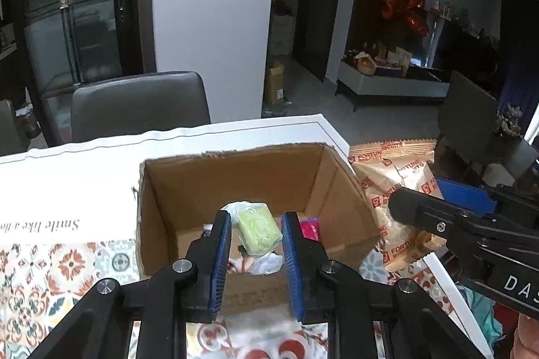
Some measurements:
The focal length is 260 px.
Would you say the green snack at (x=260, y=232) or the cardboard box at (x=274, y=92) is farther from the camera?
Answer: The cardboard box
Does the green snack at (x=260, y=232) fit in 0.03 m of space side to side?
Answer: Yes
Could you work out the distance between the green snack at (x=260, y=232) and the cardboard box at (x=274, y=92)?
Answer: 1.448 m
